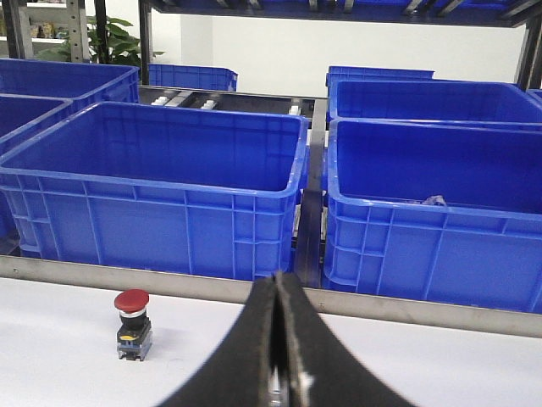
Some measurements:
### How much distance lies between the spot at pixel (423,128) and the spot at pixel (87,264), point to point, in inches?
Roughly 24.1in

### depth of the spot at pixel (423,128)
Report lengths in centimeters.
Roughly 76.6cm

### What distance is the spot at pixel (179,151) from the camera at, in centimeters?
Roughly 85.4cm

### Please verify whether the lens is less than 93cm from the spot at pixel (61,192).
Yes

